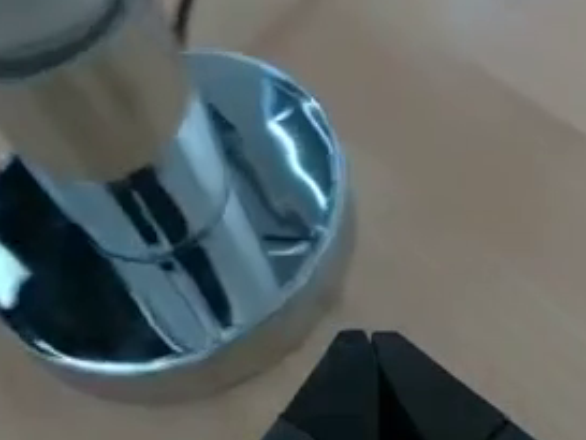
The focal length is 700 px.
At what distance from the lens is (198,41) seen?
23.6 centimetres

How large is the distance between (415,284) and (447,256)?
1.1 cm

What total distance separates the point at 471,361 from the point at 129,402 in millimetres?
81

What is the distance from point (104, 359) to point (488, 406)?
0.101 m

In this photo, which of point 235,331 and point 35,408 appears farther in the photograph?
point 35,408

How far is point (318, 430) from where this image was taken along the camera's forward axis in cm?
7.2

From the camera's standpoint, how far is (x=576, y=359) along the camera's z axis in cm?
15.5

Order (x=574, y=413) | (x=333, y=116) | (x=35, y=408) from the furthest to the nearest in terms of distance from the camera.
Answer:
(x=333, y=116) → (x=35, y=408) → (x=574, y=413)

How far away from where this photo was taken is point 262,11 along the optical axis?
9.37 inches

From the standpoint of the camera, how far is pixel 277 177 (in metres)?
0.170

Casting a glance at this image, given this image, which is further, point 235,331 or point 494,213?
point 494,213

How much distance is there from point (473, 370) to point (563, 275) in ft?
0.107

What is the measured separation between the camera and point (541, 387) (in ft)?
0.503

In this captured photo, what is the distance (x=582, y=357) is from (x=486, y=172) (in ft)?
0.181

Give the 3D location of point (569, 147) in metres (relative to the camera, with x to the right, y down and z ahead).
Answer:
(0.074, -0.019, 0.186)

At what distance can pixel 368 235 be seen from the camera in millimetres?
183

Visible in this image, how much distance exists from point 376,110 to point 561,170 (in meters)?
0.054

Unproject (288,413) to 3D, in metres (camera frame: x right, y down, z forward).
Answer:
(0.000, 0.021, 0.077)

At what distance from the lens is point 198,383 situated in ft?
0.528

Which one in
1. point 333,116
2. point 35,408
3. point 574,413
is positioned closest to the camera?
point 574,413

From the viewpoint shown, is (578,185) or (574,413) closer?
(574,413)

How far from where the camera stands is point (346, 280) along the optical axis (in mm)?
177

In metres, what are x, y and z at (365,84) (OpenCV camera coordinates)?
(0.022, -0.040, 0.212)
